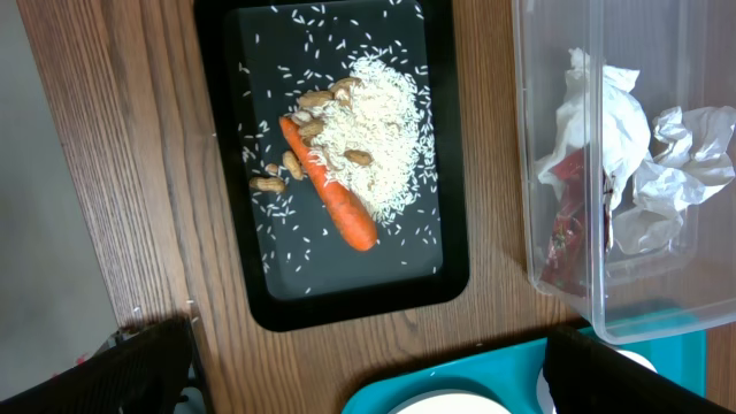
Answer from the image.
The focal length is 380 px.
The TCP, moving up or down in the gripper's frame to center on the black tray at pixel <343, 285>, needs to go 5.7 inches down.
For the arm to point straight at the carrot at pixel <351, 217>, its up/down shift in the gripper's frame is 2.8 inches down.
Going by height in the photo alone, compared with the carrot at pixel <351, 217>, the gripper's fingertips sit lower.
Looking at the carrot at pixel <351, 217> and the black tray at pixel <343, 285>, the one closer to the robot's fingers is the carrot.
